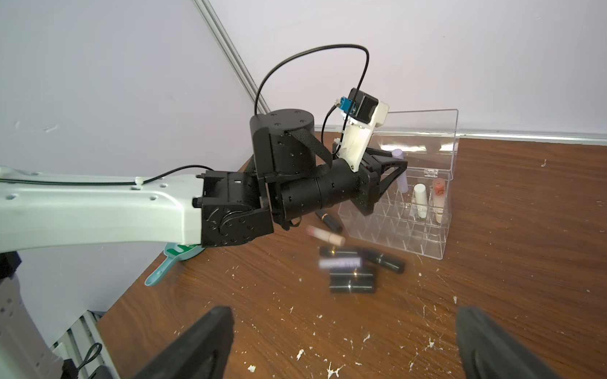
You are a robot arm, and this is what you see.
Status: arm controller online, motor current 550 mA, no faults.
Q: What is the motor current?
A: 550 mA
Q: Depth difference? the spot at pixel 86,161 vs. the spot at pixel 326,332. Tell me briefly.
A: 24.2 centimeters farther.
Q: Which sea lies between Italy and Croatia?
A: The Adriatic Sea lies between Italy and Croatia.
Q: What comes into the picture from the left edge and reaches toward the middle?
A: a robot arm
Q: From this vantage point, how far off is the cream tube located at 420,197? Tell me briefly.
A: Roughly 39.2 centimeters from the viewpoint.
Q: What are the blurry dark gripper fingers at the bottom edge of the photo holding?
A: They are not holding anything.
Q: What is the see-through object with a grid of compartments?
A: a clear plastic organizer
